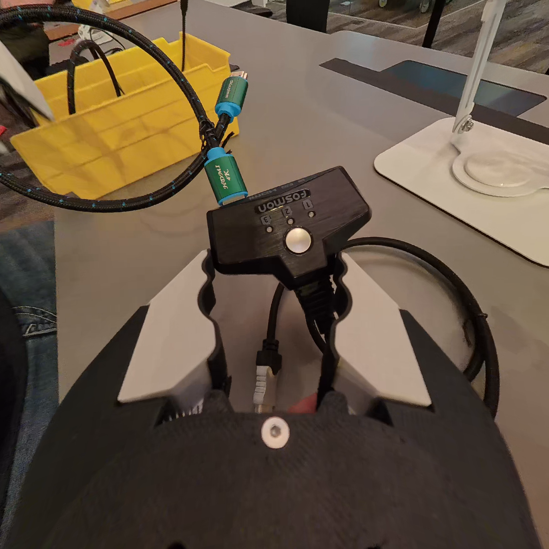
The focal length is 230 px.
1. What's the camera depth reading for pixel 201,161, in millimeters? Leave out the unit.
148
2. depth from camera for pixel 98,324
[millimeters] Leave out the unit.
234
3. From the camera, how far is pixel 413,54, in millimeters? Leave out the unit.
470
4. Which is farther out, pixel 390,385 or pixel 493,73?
pixel 493,73
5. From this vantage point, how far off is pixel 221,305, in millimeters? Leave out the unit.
227
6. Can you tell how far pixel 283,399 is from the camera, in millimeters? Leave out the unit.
177
